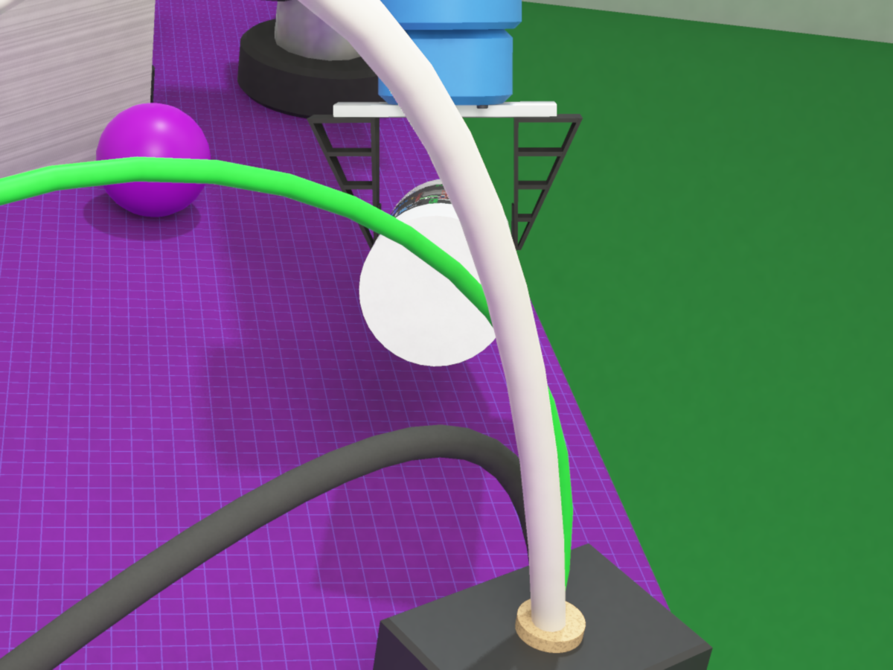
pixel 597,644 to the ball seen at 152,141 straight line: 43.5 cm
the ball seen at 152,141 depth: 88.7 cm
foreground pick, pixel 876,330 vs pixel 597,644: Pixel 597,644
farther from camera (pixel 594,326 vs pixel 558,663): Pixel 594,326
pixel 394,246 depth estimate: 64.0 cm
